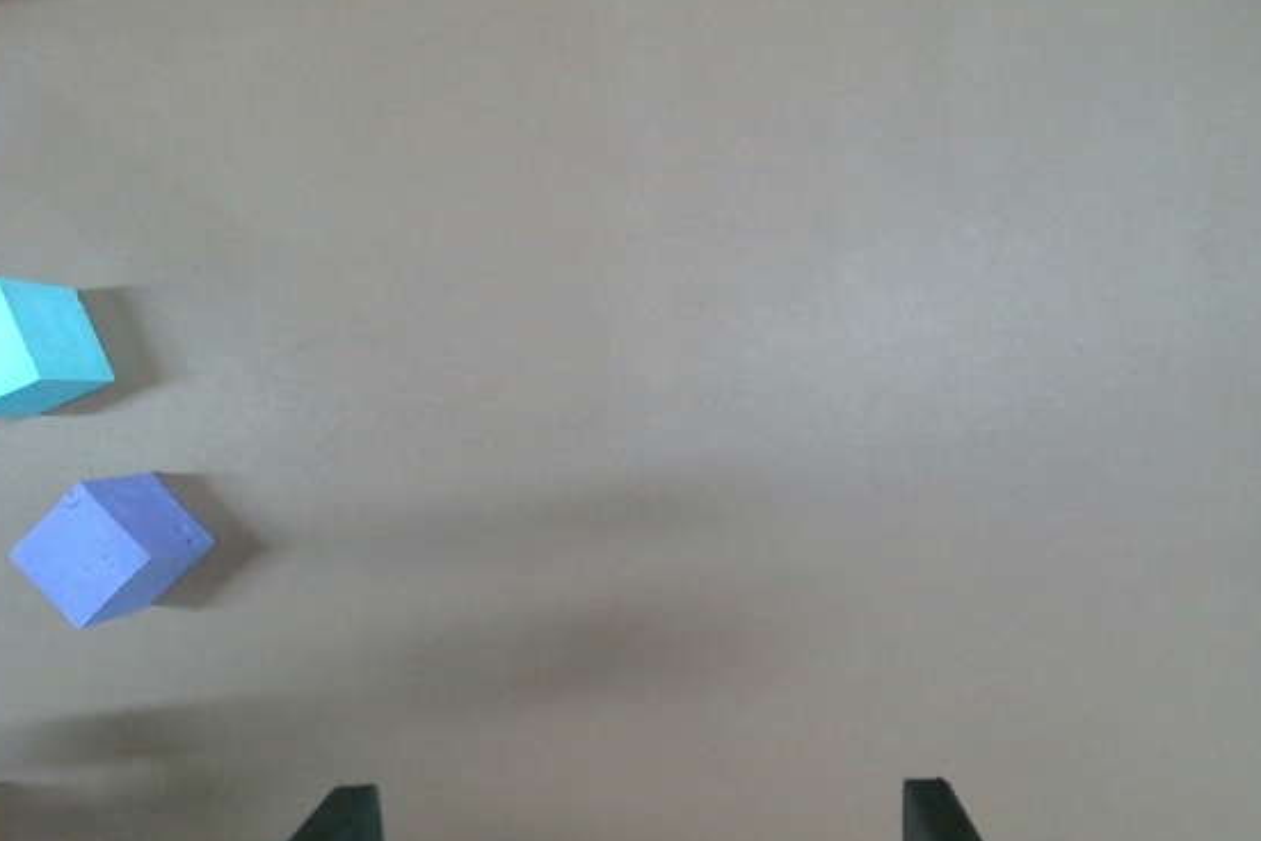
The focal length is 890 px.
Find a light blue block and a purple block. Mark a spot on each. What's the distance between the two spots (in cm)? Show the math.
Light blue block: pixel (37, 357), depth ≈ 48.7 cm
Purple block: pixel (117, 540), depth ≈ 48.8 cm
Gap across the image ≈ 11.1 cm
Depth gap = 48.8 - 48.7 = 0.1 cm
Total distance = √(gap across the image² + depth gap²) = √(11.1² + 0.1²) = 11.1 cm
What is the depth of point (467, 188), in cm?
52.0
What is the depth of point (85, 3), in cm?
52.8
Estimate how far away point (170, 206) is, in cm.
53.3
